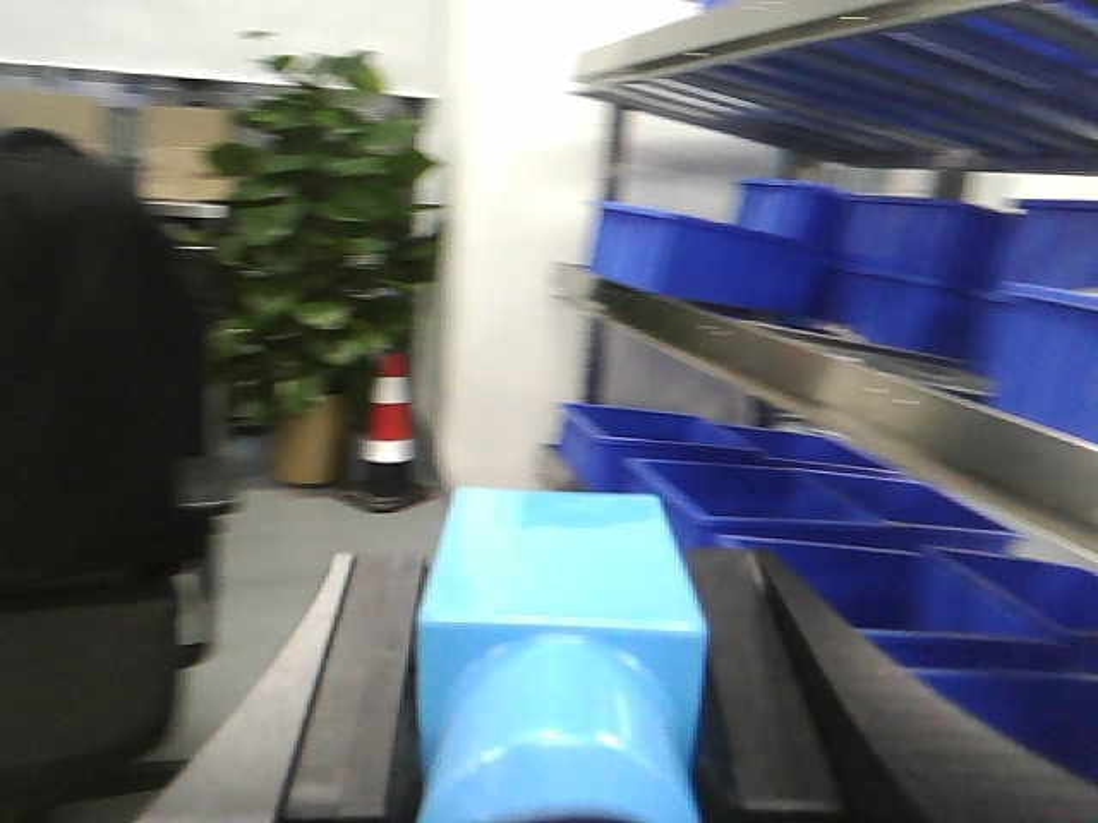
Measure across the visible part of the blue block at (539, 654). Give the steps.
Physical size ≈ 3.0 cm
Opposite edges: (417, 654), (704, 654)
Size in pixels = 704 - 417 = 287 px
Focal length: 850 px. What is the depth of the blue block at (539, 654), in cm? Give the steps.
Depth = focal length · physical size / size in pixels = 850 · 3.0 / 287 = 8.9 cm
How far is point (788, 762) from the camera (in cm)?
8.0
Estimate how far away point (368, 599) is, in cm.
9.9
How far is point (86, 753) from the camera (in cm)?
100.6
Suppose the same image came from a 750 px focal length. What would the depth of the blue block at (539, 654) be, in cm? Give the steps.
Depth = focal length · physical size / size in pixels = 750 · 3.0 / 287 = 7.8 cm
